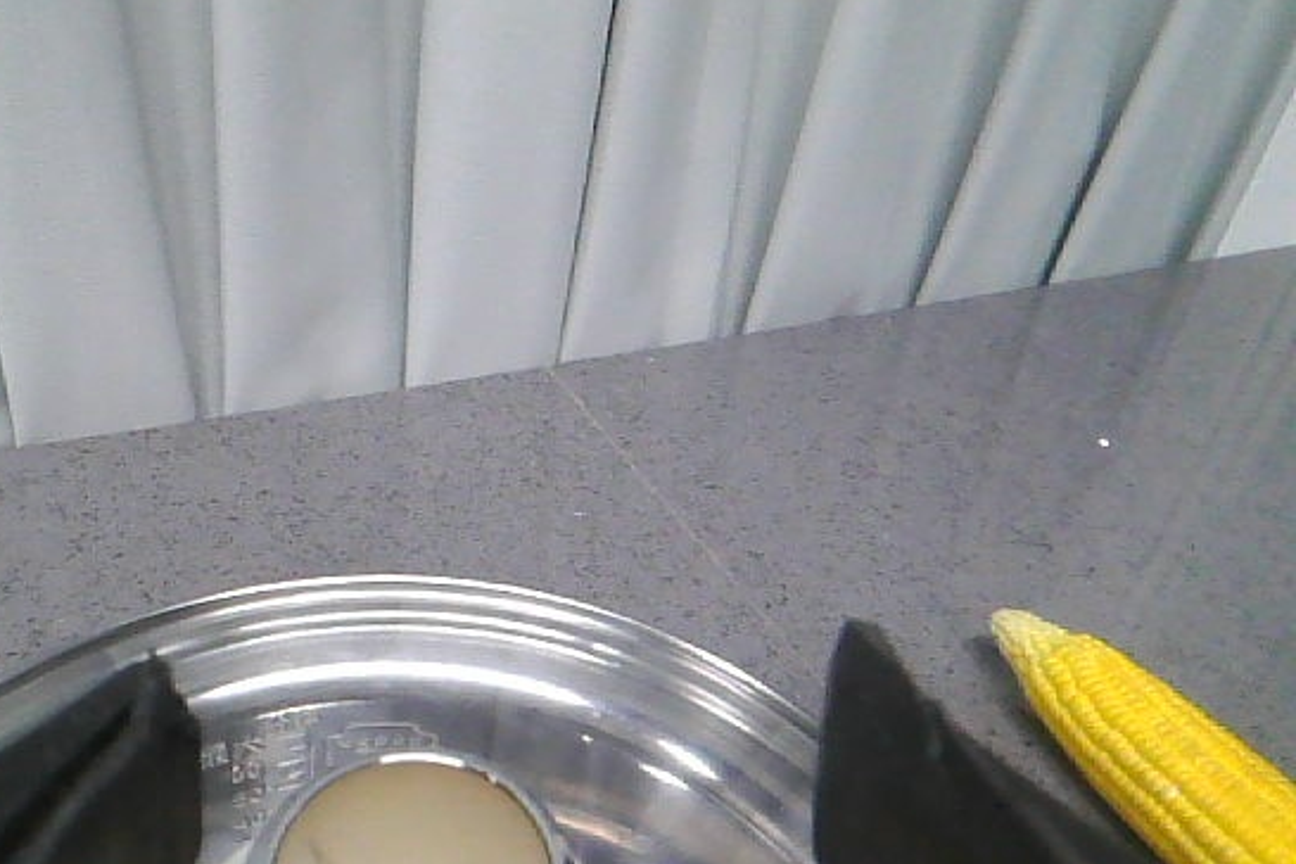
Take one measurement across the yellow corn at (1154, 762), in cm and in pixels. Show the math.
Physical size ≈ 4.5 cm
Edges: (1118, 809), (1197, 709)
Size in pixels = √((1197 - 1118)² + (809 - 709)²) = 127 px
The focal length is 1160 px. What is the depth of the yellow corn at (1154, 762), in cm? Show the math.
Depth = focal length × physical size / size in pixels = 1160 × 4.5 / 127 = 41.1 cm
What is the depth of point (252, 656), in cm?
26.4
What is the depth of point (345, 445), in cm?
56.7
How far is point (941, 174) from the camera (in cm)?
69.8
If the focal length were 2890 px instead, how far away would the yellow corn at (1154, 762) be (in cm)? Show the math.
Depth = focal length × physical size / size in pixels = 2890 × 4.5 / 127 = 102.4 cm
